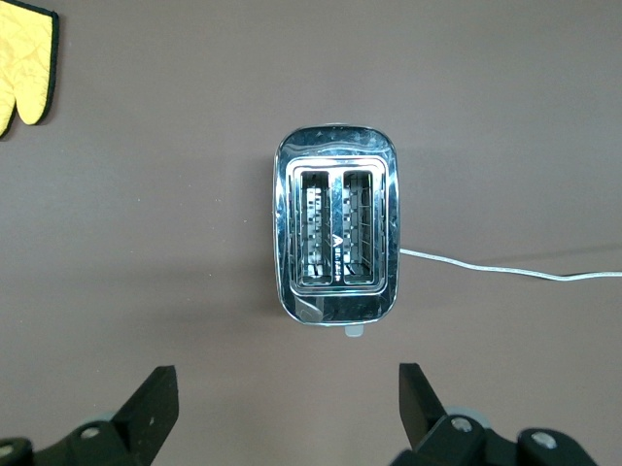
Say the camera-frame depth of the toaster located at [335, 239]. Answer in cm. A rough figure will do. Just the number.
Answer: 47
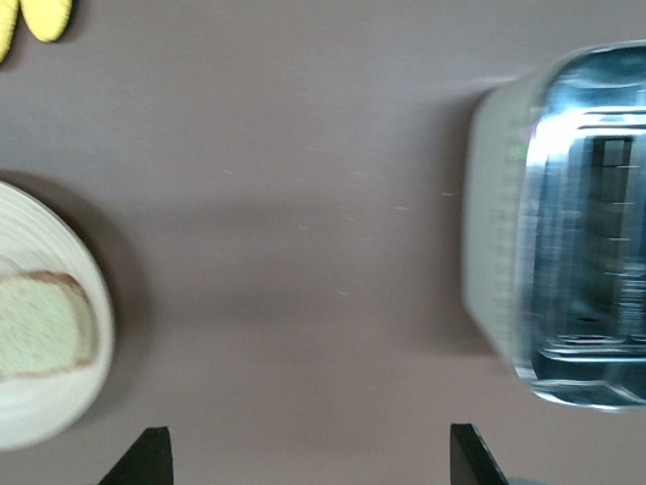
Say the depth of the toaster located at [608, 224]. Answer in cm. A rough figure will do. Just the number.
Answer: 31
